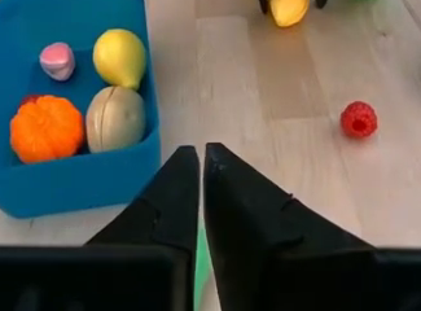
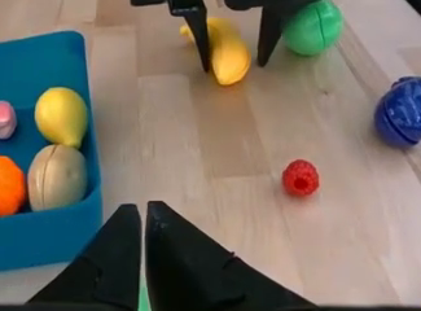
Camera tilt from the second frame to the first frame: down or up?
down
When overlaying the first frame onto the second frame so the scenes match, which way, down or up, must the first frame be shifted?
down
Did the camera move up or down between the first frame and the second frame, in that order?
up
